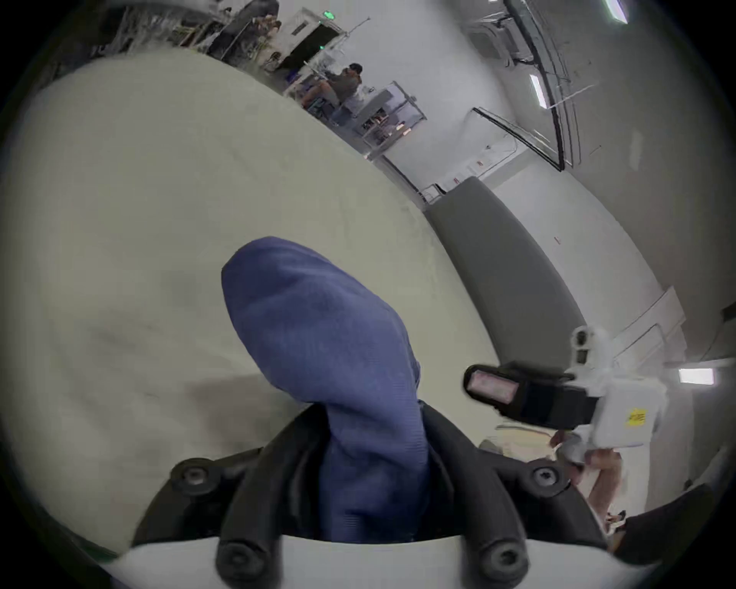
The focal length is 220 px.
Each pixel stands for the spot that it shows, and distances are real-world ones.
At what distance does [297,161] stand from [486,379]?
1.855 ft

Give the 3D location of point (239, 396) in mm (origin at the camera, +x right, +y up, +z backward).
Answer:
(-111, -87, -154)

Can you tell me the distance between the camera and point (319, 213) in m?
0.403

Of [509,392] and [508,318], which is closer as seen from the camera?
[509,392]

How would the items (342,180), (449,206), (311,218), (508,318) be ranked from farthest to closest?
(449,206) → (508,318) → (342,180) → (311,218)

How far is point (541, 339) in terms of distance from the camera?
0.827 m

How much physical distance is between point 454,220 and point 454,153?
7.484 meters

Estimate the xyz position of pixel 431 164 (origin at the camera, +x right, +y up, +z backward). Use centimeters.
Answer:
(231.6, 483.0, -692.8)

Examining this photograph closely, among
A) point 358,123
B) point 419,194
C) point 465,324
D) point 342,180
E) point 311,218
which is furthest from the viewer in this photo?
point 419,194

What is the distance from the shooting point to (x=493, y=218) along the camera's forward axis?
1.160 m

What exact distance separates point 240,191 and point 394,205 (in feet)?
2.607

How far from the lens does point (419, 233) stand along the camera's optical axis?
3.302 feet

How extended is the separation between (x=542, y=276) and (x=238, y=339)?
1.250 m

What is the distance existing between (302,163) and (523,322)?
1.142 meters

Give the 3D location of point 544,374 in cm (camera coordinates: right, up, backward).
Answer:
(16.3, -7.4, -15.1)

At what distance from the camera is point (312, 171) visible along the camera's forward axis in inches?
19.09

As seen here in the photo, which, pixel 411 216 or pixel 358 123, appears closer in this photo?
pixel 411 216

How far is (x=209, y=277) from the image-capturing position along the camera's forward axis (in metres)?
0.183

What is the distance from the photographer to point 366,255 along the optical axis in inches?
18.16

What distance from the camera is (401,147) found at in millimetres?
6246

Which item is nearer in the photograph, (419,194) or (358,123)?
(358,123)

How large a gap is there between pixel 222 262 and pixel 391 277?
1.193ft

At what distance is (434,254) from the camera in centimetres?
101.8
